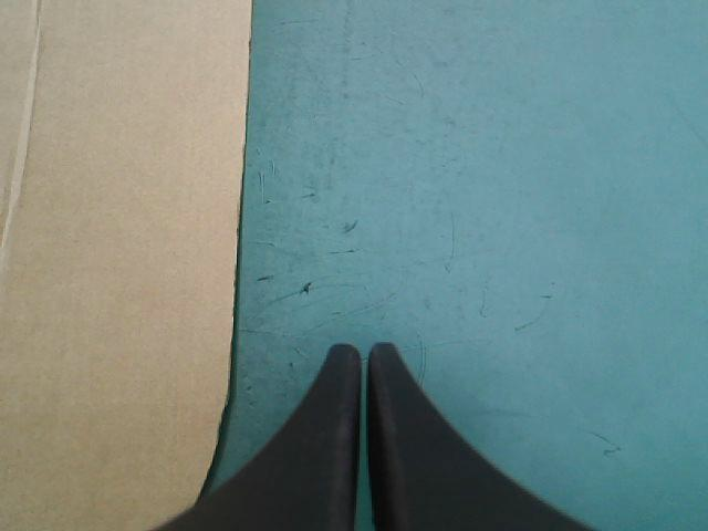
The surface at [457, 499] nearer to the lens than the surface at [502, 436]? Return a boolean.
True
Depth of the surface at [127, 260] from the viewer in cm? Roughly is fine. Just the number.
23
Estimate the extra distance from the camera to the surface at [634, 37] compared with the surface at [231, 398]. Use cm. Roughly is fine. Just the number.
4
Report the depth value at the surface at [239, 132]. Use cm. Roughly is fine. Just the number.
25
How far apart, point to point, are the surface at [127, 260] and the surface at [256, 189] in cm? Roughly is fine. Just the number.
6
From where this photo was taken, how far away is the surface at [256, 189] in cm? Roughly is fine. Just the number.
24
